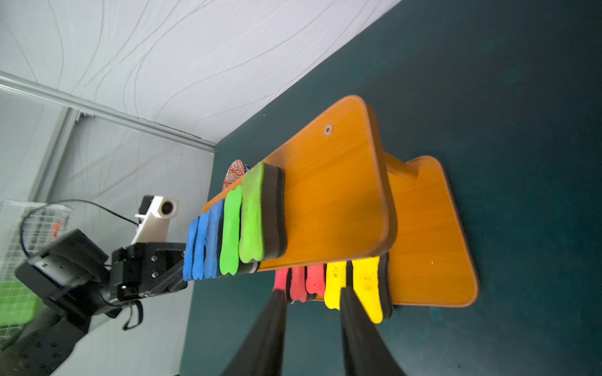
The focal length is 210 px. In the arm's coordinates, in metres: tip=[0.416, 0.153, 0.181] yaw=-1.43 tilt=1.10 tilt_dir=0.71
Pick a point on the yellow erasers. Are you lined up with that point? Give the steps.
Yellow erasers: at (366, 286)
Where the gripper would land if lowered vertically: (436, 292)
Error right in the image ≈ -0.057 m
Error up in the image ≈ 0.004 m
Image right, in the arm's axes = (cos(yaw), sin(yaw)) = (cos(-1.43), sin(-1.43)) = (0.140, -0.990)
Image up, in the arm's axes = (-sin(yaw), cos(yaw)) = (0.990, 0.140)
Move = error right · image right + error up · image up = -0.057 · (0.140, -0.990) + 0.004 · (0.990, 0.140) = (-0.004, 0.057) m
Goal = tip + move = (0.416, 0.153) + (-0.004, 0.057) = (0.412, 0.210) m
Length of the move = √((-0.004)² + 0.057²) = 0.057 m
Lined up (within 0.02 m)? 0.057 ≥ 0.02, so no
